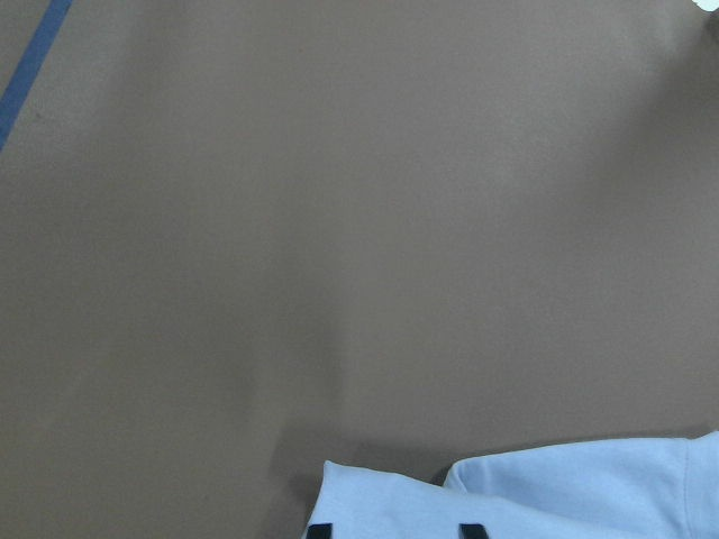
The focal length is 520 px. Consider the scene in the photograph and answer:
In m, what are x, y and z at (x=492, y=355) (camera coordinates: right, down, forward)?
(0.063, 0.039, 0.248)

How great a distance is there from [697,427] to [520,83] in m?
0.202

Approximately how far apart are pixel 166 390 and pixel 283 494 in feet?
0.214

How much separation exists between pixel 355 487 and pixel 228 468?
5.3cm

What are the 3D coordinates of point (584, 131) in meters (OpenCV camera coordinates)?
(0.126, -0.079, 0.293)

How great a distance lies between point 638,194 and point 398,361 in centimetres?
16.7

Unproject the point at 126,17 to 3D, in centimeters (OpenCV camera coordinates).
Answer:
(-11.8, -12.9, 26.2)

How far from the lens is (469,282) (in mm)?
256

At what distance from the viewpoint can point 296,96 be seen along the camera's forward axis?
0.267 meters

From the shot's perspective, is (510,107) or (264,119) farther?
(510,107)

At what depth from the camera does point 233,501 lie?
8.33 inches

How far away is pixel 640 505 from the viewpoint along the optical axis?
237 mm

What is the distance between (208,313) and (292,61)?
13.9cm

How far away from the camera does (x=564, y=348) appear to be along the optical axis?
0.838 ft

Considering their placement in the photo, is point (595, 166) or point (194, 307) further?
point (595, 166)

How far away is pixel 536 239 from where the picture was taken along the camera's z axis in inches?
10.59

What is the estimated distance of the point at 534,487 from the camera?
0.231 m

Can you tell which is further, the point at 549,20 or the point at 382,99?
the point at 549,20

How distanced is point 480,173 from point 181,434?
19.0 cm

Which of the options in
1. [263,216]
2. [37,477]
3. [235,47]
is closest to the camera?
[37,477]

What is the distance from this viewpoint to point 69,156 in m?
0.238

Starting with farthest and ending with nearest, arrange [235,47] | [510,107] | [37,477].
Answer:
[510,107]
[235,47]
[37,477]

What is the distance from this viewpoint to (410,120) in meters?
0.275
